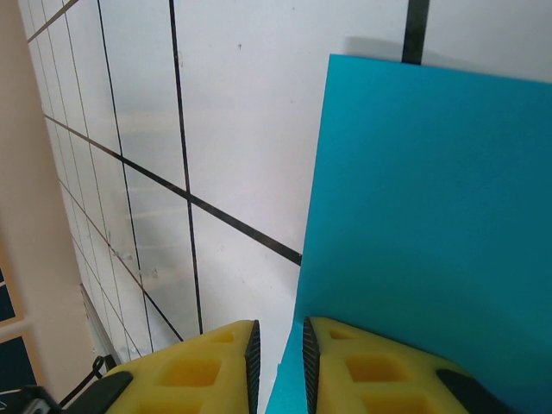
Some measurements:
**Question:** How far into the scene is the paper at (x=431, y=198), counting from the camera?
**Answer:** 60 millimeters.

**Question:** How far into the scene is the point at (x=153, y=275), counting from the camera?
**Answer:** 227 millimeters.

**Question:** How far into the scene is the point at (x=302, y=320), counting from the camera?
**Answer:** 95 millimeters.

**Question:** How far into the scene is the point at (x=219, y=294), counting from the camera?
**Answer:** 149 millimeters.

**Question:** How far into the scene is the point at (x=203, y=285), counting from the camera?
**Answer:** 160 millimeters.

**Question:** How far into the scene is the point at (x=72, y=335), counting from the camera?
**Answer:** 687 millimeters.

